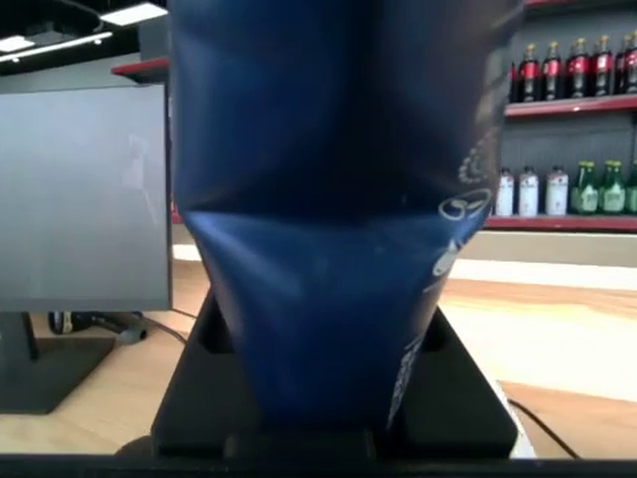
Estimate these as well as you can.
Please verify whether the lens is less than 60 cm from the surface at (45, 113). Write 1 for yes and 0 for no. 1
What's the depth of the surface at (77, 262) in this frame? The surface at (77, 262) appears at a camera distance of 47.6 cm.
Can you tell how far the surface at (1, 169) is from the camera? Along the camera's viewing axis, the surface at (1, 169) is 48.6 cm out.
